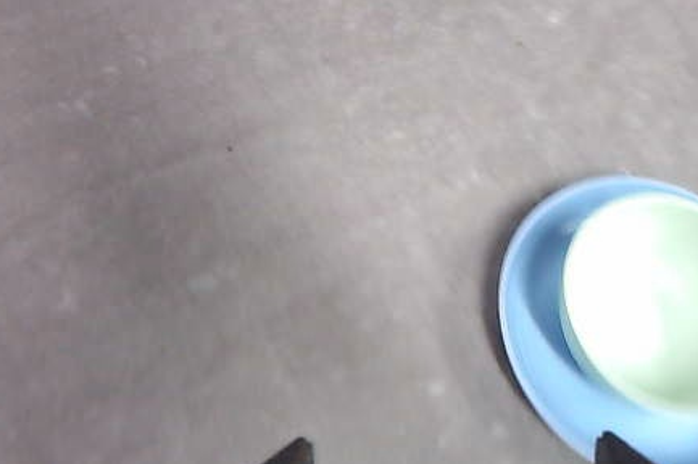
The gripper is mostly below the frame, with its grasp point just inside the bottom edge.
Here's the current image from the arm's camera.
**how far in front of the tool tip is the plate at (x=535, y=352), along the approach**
~298 mm

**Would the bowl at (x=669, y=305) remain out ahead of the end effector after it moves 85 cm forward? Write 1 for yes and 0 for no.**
0

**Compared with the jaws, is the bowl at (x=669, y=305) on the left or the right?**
right

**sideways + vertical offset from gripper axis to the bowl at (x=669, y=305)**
right: 140 mm and down: 114 mm

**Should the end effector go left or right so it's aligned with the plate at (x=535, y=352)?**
right

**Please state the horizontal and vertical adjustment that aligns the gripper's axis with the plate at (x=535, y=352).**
right: 47 mm and down: 126 mm

